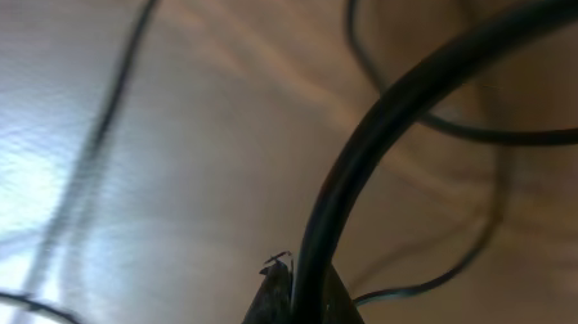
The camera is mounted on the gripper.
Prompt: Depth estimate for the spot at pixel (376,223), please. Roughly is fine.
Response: 0.27m.

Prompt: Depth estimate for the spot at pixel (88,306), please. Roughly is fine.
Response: 0.25m.

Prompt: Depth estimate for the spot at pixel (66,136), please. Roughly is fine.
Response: 0.22m.

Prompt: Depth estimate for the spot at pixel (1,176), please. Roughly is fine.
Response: 0.22m.

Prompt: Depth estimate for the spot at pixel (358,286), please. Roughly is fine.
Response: 0.27m.

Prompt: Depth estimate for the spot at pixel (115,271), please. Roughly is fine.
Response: 0.25m.

